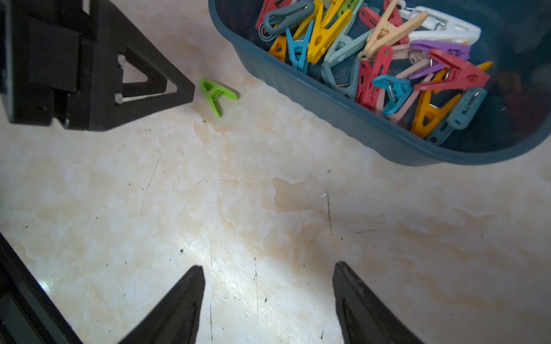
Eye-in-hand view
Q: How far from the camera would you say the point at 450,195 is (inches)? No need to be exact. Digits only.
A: 6
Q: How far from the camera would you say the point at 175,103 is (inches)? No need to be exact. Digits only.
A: 6
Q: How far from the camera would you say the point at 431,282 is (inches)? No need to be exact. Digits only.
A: 6
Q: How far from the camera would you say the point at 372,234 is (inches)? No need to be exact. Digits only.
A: 7
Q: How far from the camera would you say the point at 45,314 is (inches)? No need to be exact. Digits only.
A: 8
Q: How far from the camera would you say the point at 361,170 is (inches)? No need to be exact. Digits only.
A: 7
